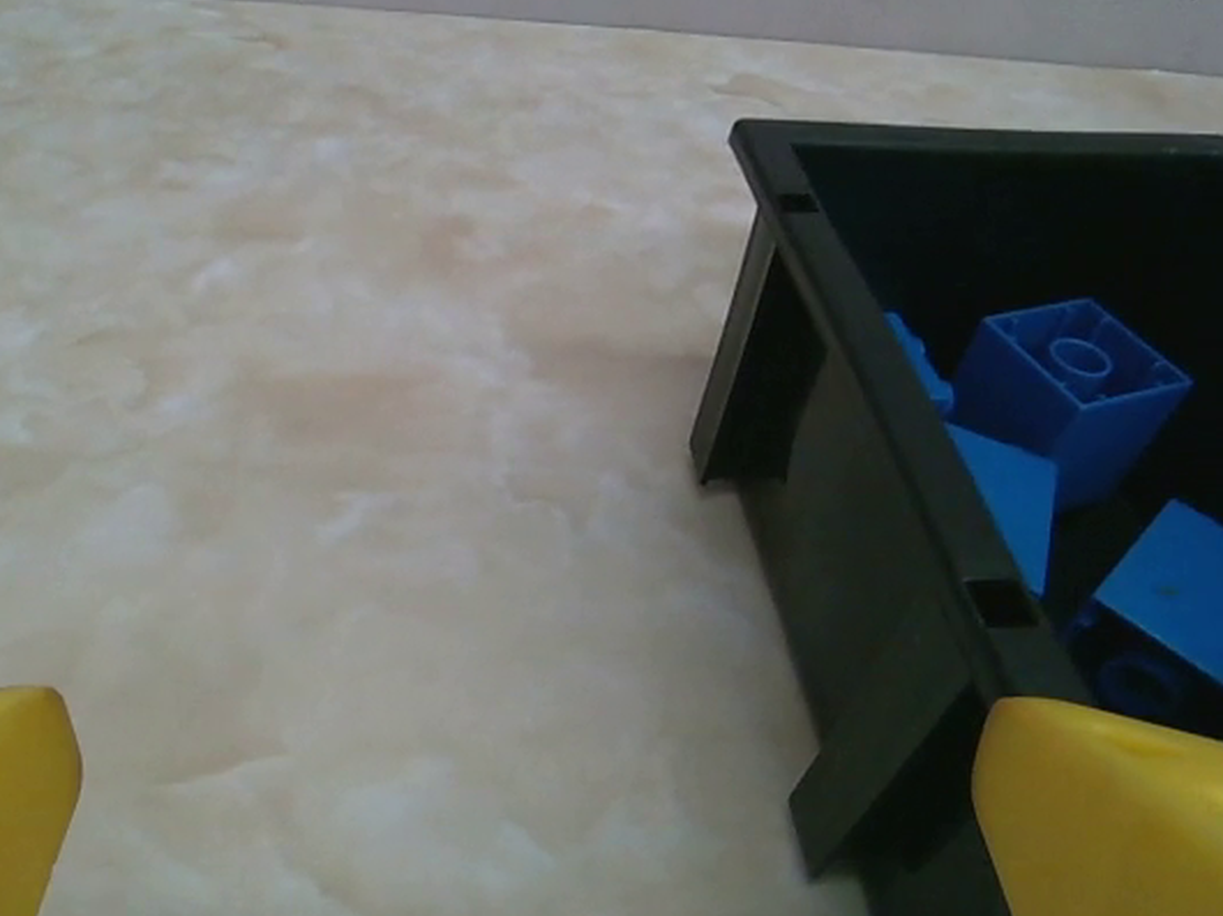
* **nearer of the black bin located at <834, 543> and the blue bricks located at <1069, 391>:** The black bin
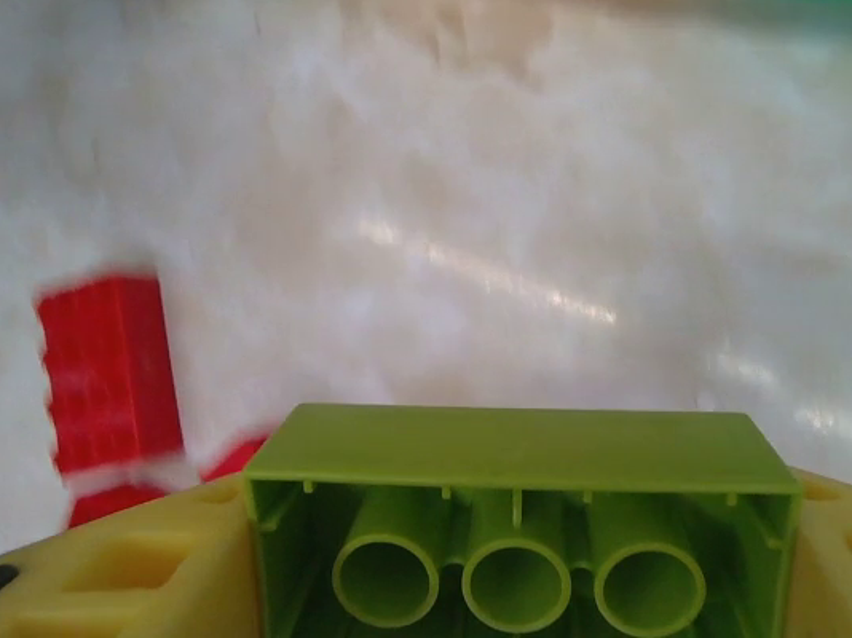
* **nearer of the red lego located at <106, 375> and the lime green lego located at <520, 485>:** The lime green lego
